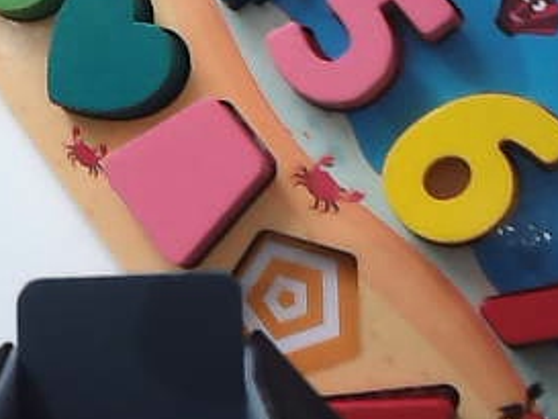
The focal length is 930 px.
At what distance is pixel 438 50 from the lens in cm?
22.1

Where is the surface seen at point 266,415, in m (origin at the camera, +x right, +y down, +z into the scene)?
(-0.001, 0.021, 0.094)

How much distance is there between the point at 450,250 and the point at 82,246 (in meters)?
0.092

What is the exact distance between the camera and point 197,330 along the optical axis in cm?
11.4

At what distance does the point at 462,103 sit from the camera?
21.2cm

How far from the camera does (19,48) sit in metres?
0.245

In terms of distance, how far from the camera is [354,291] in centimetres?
22.4

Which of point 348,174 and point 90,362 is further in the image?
point 348,174

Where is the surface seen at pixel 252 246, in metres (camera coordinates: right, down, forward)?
(-0.007, 0.009, 0.229)

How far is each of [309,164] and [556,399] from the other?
0.075 metres

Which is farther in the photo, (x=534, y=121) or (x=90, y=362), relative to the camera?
(x=534, y=121)

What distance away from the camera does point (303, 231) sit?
22.4cm

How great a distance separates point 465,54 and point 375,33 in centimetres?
2.2

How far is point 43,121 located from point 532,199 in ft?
0.405

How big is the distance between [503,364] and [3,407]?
134 millimetres

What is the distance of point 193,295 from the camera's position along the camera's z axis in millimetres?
115

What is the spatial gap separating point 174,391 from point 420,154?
0.378 feet

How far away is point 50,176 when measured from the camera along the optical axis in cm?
24.2

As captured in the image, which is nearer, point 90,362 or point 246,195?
point 90,362

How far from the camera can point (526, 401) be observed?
8.24 inches

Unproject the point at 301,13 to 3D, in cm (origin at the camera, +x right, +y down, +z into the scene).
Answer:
(0.5, -4.8, 22.9)
